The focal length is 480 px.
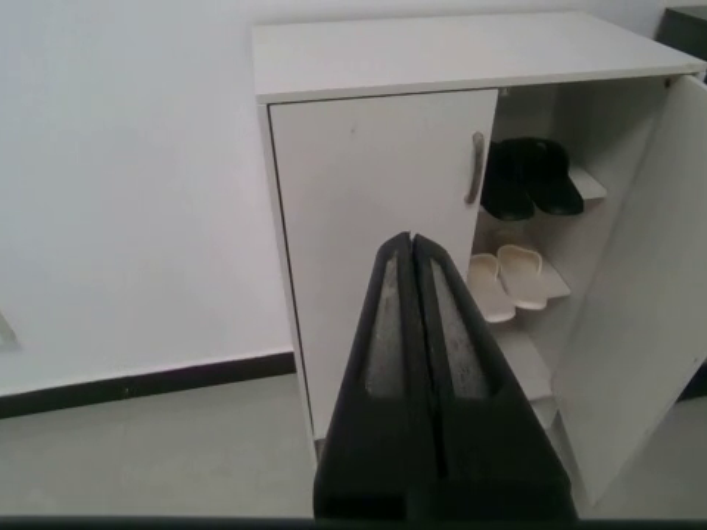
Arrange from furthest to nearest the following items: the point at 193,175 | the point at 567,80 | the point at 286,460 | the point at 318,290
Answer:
the point at 286,460
the point at 193,175
the point at 318,290
the point at 567,80

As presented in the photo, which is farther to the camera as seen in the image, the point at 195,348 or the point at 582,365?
the point at 195,348

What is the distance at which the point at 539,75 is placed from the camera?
48.5 cm

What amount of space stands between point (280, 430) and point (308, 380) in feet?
1.165

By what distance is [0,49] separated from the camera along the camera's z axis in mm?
633

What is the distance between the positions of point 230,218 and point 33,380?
563 mm

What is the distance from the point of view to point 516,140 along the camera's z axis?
2.502 feet

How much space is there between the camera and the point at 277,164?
48.5cm

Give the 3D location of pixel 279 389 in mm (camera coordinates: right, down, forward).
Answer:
(-163, 276, 1081)

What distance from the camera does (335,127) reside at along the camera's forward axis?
1.563ft

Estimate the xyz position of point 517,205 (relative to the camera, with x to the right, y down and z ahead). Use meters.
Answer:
(0.224, -0.081, 0.649)

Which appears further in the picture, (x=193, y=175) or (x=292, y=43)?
(x=193, y=175)

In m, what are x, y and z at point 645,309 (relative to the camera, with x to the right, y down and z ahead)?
(0.407, 0.062, 0.653)

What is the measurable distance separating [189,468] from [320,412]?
35.9 centimetres

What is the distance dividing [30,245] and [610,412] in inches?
38.59

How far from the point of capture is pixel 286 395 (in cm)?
106.9

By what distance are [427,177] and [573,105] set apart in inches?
14.81

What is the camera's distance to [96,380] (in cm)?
102.3

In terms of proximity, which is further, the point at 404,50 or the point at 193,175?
the point at 193,175

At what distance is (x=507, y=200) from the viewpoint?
654 mm

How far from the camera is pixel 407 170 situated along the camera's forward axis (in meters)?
0.525

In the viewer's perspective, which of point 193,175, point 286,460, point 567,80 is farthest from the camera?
point 286,460

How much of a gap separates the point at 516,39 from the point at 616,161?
22.7 cm
